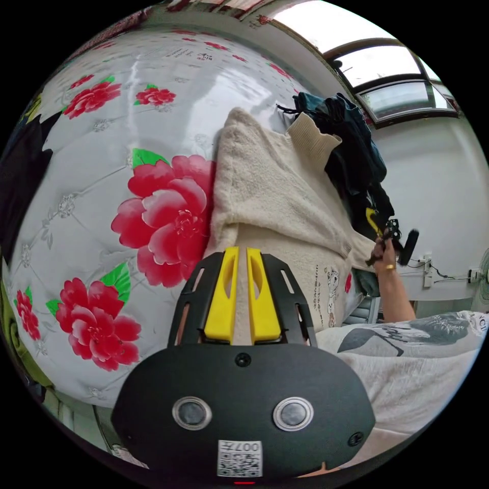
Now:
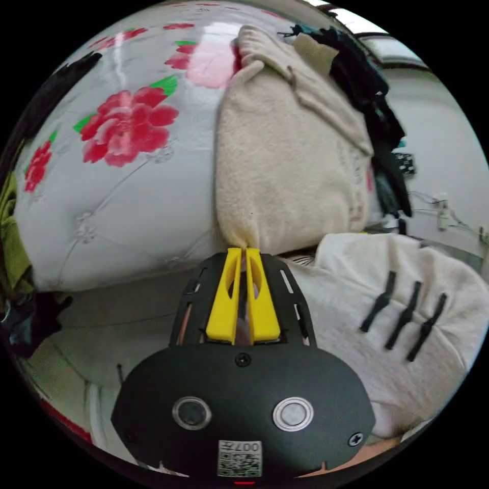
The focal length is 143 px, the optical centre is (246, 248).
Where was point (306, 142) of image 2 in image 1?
hidden
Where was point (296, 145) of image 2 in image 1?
hidden
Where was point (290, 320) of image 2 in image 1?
on the gripper
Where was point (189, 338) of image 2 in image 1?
on the gripper
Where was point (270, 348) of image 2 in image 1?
on the gripper
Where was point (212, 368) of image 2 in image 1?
on the gripper
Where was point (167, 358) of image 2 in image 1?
on the gripper
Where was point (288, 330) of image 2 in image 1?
on the gripper
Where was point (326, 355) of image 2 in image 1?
on the gripper
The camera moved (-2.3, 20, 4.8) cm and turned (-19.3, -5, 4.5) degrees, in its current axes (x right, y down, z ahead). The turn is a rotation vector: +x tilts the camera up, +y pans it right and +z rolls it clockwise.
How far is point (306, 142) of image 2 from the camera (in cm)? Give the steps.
Match in image 1: hidden, so can't triangulate
Depth by eye ≈ 18.8 cm
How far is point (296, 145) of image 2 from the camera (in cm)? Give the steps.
Match in image 1: hidden, so can't triangulate
Depth by eye ≈ 18.0 cm
